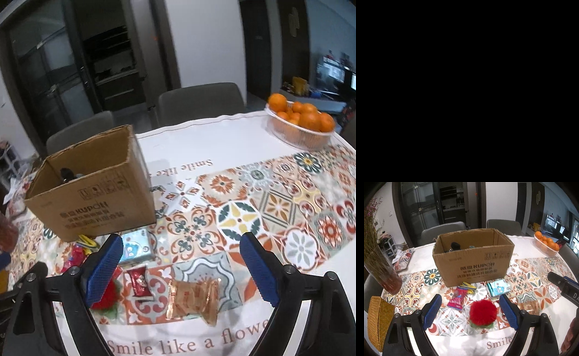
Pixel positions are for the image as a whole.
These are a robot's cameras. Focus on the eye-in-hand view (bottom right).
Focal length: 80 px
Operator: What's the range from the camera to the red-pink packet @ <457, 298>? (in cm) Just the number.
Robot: 24.2
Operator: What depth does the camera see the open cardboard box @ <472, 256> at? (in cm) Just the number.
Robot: 20.9
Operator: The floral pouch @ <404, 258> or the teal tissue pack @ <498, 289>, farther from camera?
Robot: floral pouch
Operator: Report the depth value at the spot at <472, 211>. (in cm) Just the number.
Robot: 119.5
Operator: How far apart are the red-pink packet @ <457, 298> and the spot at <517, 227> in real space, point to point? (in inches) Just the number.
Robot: 30.8
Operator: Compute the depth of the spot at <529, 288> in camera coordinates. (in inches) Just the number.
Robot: 10.7
